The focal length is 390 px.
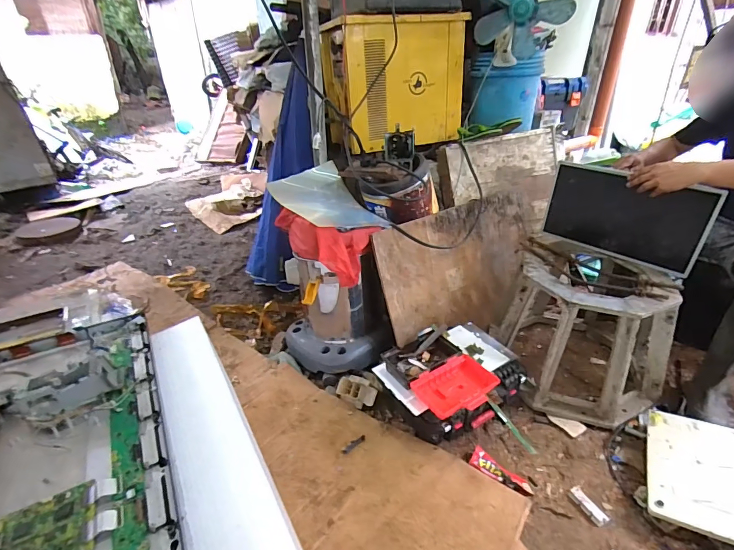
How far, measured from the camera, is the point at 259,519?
586mm

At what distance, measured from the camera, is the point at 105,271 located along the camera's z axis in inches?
74.40

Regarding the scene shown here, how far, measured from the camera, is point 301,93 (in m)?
1.548

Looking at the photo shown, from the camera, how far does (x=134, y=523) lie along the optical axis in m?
0.555

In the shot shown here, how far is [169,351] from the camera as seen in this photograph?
2.981 feet

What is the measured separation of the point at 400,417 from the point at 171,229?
1.788 metres

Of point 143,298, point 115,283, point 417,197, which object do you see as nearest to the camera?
point 417,197

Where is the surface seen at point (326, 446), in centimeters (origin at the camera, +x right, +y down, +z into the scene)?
(-11.0, 46.7, 107.0)

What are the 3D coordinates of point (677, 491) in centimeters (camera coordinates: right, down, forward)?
(69.0, 48.1, 87.5)

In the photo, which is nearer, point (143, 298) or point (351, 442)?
point (351, 442)

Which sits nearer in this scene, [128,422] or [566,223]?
[128,422]

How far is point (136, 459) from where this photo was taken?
2.122 feet

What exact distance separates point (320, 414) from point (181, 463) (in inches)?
22.25

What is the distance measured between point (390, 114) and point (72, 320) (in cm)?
121.9

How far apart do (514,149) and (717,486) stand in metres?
1.175

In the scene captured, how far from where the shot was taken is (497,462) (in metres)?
1.024

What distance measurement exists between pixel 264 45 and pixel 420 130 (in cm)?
108.0

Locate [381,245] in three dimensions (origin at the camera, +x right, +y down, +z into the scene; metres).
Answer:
(0.045, -0.092, 1.213)

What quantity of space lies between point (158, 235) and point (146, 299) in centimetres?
72.9

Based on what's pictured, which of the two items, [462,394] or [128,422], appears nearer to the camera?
[128,422]

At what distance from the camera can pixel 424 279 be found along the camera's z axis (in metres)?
1.319

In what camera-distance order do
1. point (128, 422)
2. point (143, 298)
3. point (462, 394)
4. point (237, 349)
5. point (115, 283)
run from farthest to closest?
point (115, 283) > point (143, 298) > point (237, 349) > point (462, 394) > point (128, 422)

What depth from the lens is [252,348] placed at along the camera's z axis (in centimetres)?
145.2
